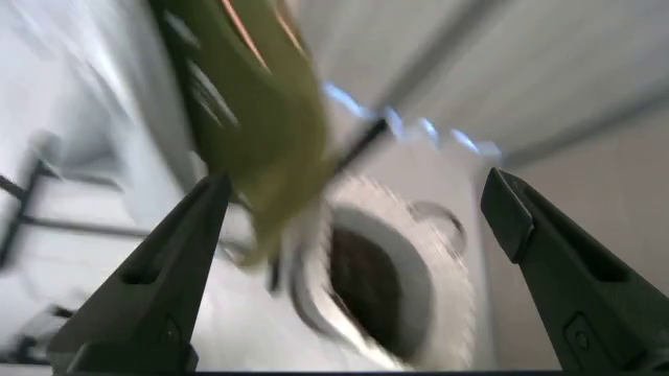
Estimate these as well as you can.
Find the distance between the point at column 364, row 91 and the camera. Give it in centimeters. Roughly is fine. about 135 centimeters
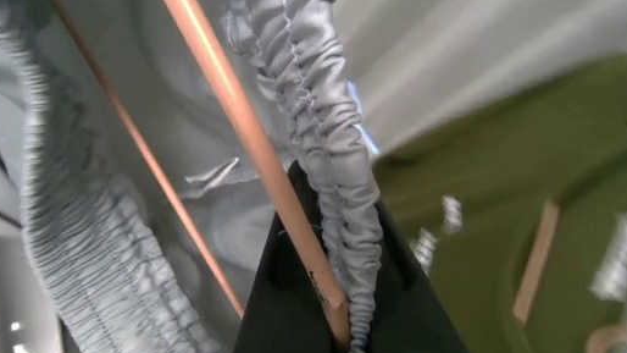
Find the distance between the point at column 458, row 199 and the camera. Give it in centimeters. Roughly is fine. about 47 centimeters
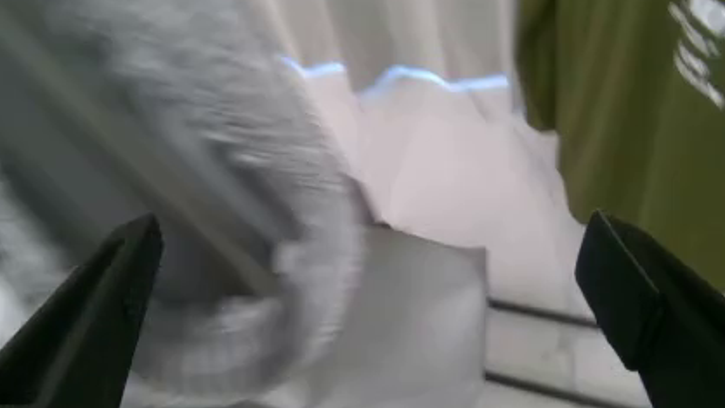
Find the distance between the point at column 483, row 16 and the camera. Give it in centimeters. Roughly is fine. about 128 centimeters
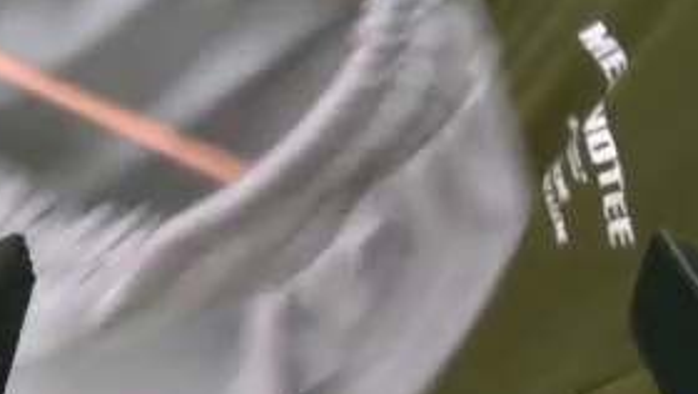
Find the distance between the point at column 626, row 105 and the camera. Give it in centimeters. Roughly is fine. about 46 centimeters
